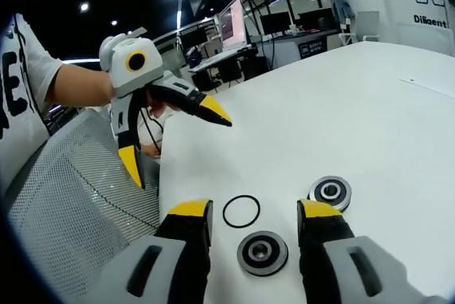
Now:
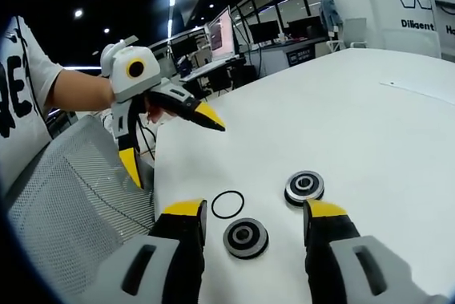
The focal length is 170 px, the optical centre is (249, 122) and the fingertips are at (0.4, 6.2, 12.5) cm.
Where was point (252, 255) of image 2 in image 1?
[269, 273]
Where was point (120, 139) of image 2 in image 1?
[120, 137]
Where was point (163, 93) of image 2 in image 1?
[165, 86]
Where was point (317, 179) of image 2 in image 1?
[345, 187]
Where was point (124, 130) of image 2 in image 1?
[124, 126]
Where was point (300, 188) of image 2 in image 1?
[326, 197]
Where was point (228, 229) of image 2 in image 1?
[243, 243]
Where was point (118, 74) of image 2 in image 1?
[117, 67]
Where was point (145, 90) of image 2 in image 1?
[146, 83]
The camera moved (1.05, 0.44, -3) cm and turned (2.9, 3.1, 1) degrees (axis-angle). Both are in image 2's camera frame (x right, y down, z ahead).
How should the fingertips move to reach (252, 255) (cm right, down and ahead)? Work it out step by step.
In image 1: (269, 273)
Lens distortion: too large to triangulate
Estimated depth ≈ 12.0 cm
Right of the camera ≈ 0.3 cm
Down from the camera ≈ 12.1 cm
From the fingertips = (right, down, depth) − fingertips = (0.3, 12.1, 12.0) − (0.4, 6.2, 12.5) = (-0.1, 5.9, -0.5) cm
Between the fingers? no
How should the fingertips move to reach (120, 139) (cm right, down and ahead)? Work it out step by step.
In image 1: (120, 137)
Lens distortion: too large to triangulate
Estimated depth ≈ 15.9 cm
Right of the camera ≈ -15.4 cm
Down from the camera ≈ 2.1 cm
From the fingertips = (right, down, depth) − fingertips = (-15.4, 2.1, 15.9) − (0.4, 6.2, 12.5) = (-15.8, -4.1, 3.4) cm
Between the fingers? no
